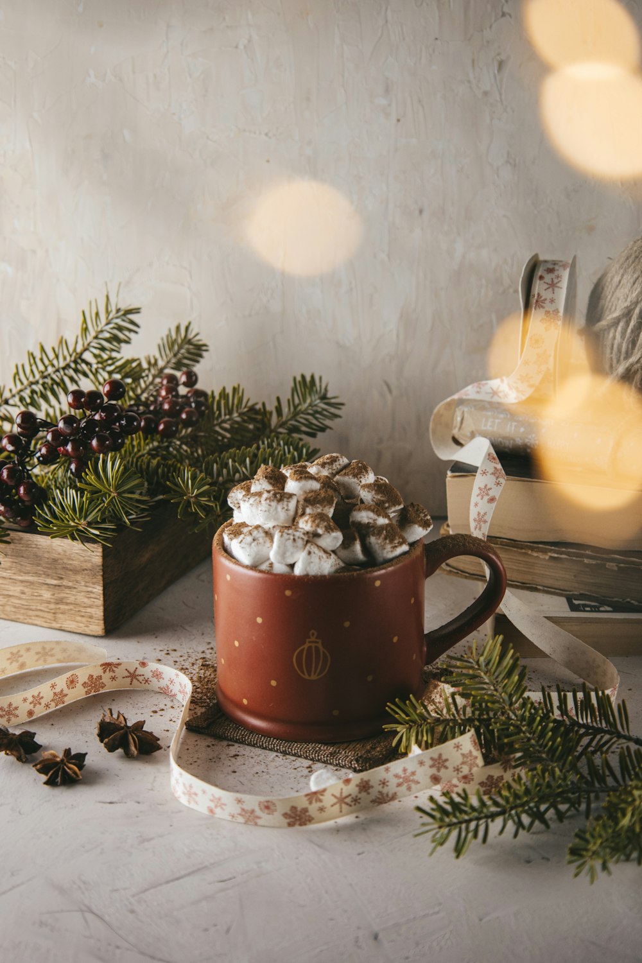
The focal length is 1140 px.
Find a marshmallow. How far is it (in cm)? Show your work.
Pixel: (269, 508)
Endpoints: (241, 508), (296, 508)
Size in the image = 296 - 241 = 55 px
Real size: about 2.3 cm
Distance = focal length * real size / size in the image = 1140 * 2.3 / 55 = 47.7 cm
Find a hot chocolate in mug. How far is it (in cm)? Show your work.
Pixel: (334, 641)
Endpoints: (219, 675), (504, 585)
Size in the image = sqrt((504 - 219)^2 + (675 - 585)^2) = 299 px
Real size: about 12.2 cm
Distance = focal length * real size / size in the image = 1140 * 12.2 / 299 = 46.5 cm
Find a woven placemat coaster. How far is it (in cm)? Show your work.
Pixel: (303, 750)
Endpoints: (194, 704), (393, 758)
Size in the image = sqrt((393 - 194)^2 + (758 - 704)^2) = 206 px
Real size: about 8.5 cm
Distance = focal length * real size / size in the image = 1140 * 8.5 / 206 = 47.0 cm
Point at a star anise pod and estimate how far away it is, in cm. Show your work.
Pixel: (126, 736)
Endpoints: (98, 724), (159, 748)
Size in the image = sqrt((159 - 98)^2 + (748 - 724)^2) = 66 px
Real size: about 2.7 cm
Distance = focal length * real size / size in the image = 1140 * 2.7 / 66 = 46.6 cm
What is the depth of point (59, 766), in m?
0.454
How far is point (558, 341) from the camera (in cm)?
60.1
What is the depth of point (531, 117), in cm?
66.4
